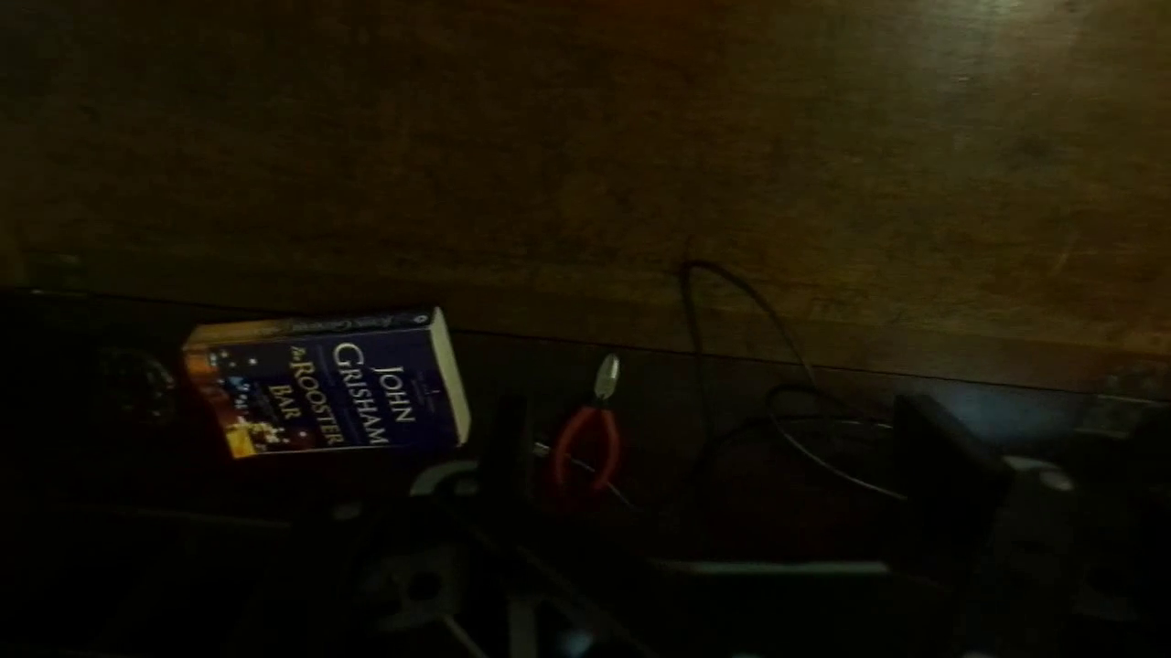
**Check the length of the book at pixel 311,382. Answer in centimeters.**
about 19.8 centimeters

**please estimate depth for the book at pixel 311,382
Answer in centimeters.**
about 49.8 centimeters

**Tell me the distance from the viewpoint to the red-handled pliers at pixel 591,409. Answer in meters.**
about 0.527 meters

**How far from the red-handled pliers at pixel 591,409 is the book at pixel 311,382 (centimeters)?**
about 21.1 centimeters

